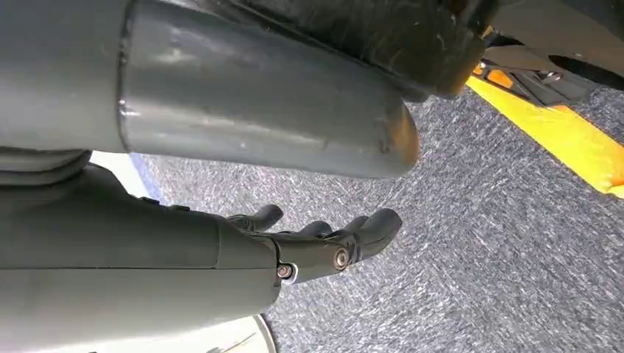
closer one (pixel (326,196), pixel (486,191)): pixel (486,191)
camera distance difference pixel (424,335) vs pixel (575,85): 0.187 m
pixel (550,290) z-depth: 0.484 m
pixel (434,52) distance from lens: 0.077 m
